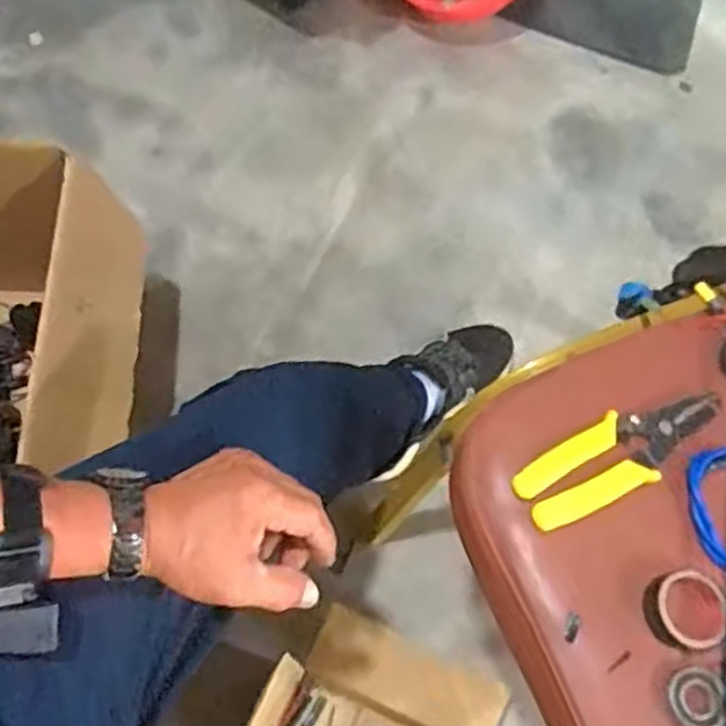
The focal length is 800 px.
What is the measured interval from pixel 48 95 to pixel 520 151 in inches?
28.30

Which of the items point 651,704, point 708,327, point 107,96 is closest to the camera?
point 651,704

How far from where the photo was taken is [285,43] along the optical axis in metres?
1.25

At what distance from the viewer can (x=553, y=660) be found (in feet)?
1.61

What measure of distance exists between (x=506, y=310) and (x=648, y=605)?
0.65 m

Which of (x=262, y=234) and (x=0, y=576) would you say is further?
(x=262, y=234)

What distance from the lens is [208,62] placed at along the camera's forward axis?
124.9 centimetres

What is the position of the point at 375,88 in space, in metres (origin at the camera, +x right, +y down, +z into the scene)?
(0.018, -0.426, 1.238)

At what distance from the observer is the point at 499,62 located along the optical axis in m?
1.29

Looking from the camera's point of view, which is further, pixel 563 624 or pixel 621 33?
pixel 621 33

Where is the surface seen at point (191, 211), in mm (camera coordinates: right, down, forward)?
(-242, -214, 1120)

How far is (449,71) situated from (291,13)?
0.878ft

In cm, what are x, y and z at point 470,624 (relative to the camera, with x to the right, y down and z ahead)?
(12.3, 30.1, 93.7)

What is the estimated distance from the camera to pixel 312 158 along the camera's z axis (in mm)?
1178

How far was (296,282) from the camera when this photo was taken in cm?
108.9

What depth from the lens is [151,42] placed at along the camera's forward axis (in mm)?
1232

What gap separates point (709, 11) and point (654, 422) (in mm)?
1070

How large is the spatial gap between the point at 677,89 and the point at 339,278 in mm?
643

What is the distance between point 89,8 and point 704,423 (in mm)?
1207

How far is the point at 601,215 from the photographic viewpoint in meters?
1.18

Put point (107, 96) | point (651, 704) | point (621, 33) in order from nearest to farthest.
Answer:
1. point (651, 704)
2. point (107, 96)
3. point (621, 33)

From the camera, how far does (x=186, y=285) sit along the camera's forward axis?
107.2 centimetres

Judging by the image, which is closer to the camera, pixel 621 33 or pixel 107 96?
pixel 107 96
